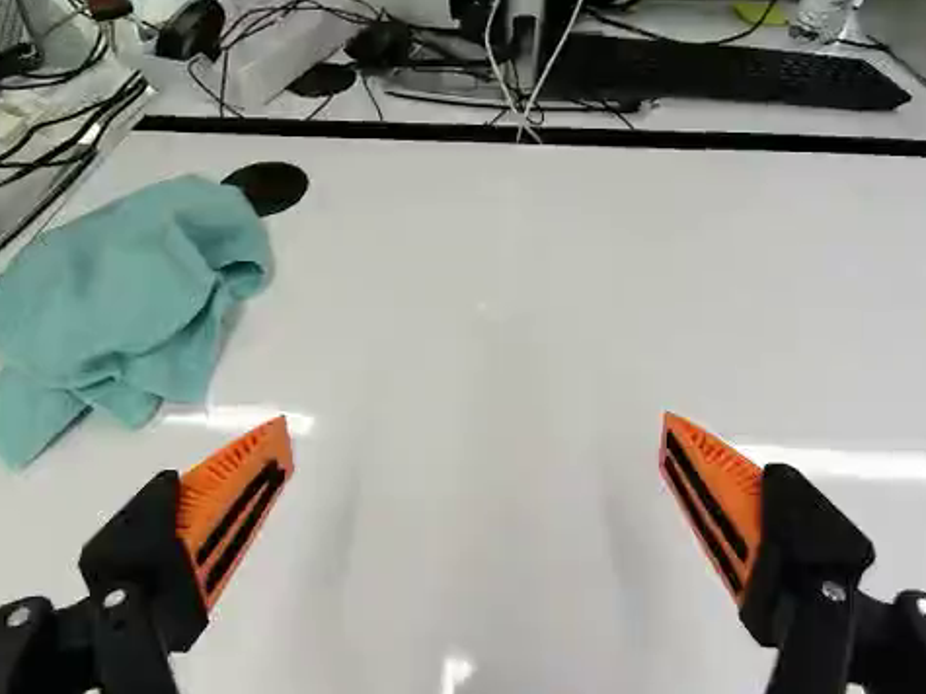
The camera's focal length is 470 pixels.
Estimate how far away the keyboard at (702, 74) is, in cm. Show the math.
Actual span ≈ 41.7 cm
Endpoints: (555, 65), (898, 87)
Span in pixels = √((898 − 555)² + (87 − 65)²) = 344 px
Depth = focal length × actual span ÷ span in pixels = 470 × 41.7 ÷ 344 = 57.0 cm
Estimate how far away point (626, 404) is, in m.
0.323
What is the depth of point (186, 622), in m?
0.117
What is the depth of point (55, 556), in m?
0.259
